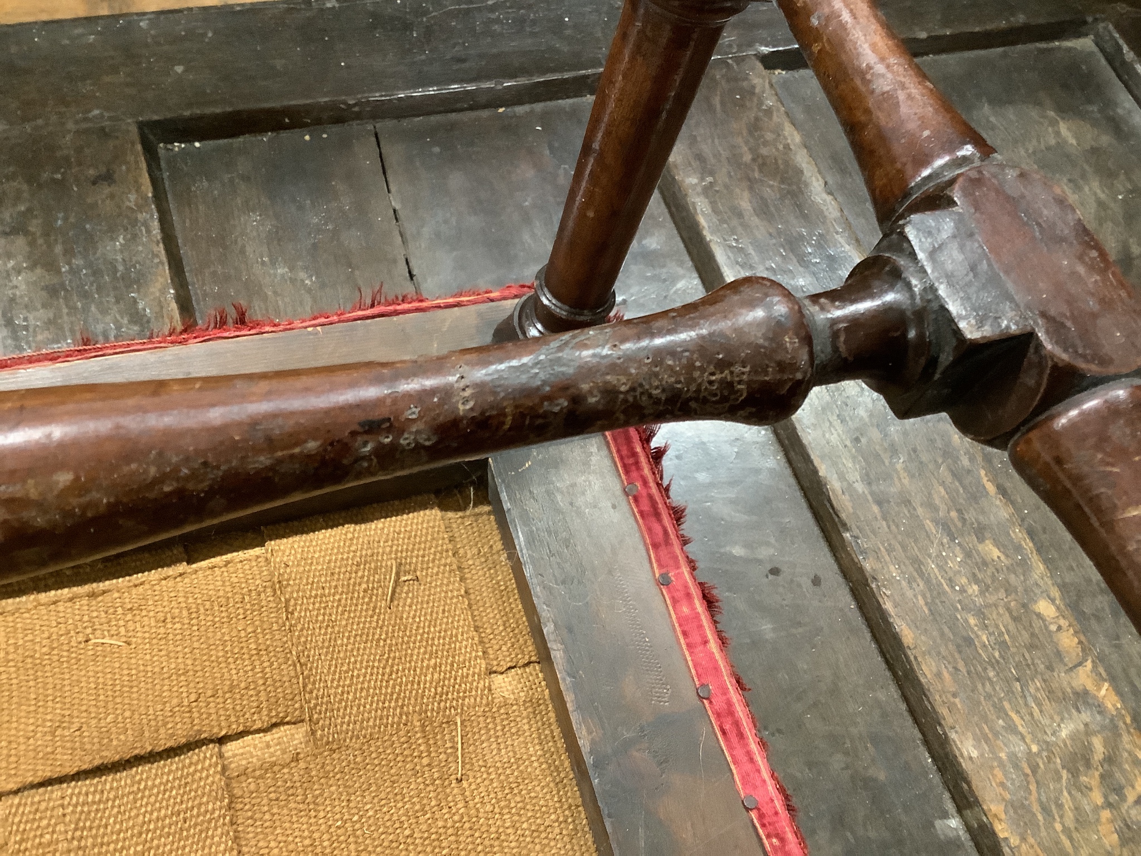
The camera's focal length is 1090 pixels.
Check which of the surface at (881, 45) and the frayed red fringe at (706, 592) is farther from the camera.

frayed red fringe at (706, 592)

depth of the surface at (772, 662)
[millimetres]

384

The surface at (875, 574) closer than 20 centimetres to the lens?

no

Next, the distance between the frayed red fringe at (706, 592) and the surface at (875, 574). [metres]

0.063

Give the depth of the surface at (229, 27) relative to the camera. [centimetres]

43.9

